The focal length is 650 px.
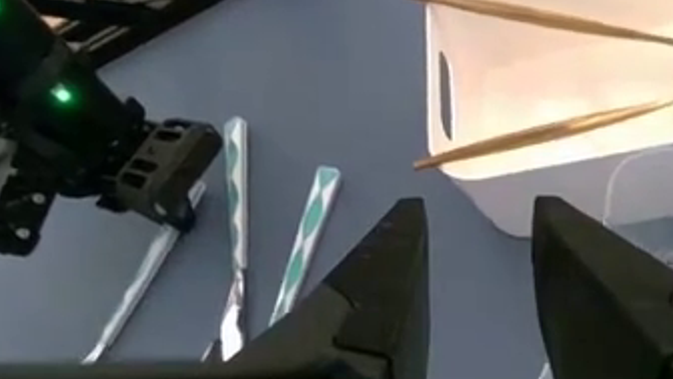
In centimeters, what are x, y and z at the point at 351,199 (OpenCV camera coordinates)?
(1.1, 0.6, 41.3)

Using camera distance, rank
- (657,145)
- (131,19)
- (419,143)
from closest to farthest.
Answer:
(657,145), (419,143), (131,19)

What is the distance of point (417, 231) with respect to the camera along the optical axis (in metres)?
0.090

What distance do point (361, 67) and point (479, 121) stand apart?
11.7 cm

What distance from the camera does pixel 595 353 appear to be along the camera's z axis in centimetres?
7.5

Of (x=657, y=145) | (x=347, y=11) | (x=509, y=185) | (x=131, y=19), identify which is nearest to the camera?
(x=657, y=145)

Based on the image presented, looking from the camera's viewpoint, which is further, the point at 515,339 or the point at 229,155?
the point at 229,155

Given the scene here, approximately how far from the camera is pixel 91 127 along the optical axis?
1.198ft

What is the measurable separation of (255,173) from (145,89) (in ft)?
0.565

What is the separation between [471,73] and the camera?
380 mm

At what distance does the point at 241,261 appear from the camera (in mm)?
425

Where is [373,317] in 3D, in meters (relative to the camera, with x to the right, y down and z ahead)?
(0.004, 0.013, 0.067)

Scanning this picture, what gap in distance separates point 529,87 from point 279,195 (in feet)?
0.588

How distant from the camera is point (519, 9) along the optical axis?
0.345 metres

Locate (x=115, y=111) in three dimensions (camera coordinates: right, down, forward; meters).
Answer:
(-0.125, -0.045, 0.380)

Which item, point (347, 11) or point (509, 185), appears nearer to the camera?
point (509, 185)

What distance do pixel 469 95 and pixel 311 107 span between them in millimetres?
132

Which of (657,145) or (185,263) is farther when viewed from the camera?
(185,263)

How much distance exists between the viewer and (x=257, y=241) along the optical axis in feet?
1.412

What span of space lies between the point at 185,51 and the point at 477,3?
1.015 ft

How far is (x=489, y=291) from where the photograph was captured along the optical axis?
1.124 feet

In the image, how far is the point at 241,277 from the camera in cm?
41.9

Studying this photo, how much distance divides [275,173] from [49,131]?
0.150m
